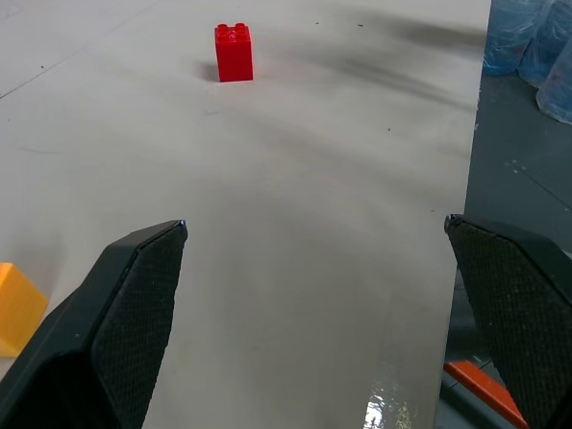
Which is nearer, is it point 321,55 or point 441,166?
point 441,166

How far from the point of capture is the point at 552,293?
0.064 m

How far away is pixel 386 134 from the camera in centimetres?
29.1

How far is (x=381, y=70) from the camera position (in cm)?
35.0

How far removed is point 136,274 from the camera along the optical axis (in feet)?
0.233

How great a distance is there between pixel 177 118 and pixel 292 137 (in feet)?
0.307

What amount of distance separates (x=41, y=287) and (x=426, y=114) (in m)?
0.295

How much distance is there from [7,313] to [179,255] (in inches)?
4.93

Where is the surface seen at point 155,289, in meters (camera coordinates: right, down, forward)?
(-0.027, 0.016, 0.079)

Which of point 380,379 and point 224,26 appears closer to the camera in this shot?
point 380,379

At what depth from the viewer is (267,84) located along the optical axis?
0.331 metres

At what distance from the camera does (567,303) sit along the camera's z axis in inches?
2.42

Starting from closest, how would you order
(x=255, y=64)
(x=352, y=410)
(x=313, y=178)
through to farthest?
1. (x=352, y=410)
2. (x=313, y=178)
3. (x=255, y=64)

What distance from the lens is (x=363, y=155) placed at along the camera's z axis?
0.899 ft

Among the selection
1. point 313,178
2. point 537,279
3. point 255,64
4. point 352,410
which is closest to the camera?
point 537,279

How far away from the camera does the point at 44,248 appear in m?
0.214

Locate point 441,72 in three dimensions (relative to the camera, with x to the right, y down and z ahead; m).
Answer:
(0.146, -0.134, 0.353)

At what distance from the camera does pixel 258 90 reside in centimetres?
32.5

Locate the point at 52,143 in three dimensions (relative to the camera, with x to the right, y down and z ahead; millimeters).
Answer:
(-172, -53, 275)

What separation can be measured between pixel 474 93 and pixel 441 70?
0.137ft

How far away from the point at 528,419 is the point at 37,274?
22.4 cm

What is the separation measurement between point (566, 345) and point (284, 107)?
27.7 centimetres

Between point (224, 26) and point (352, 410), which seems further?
point (224, 26)
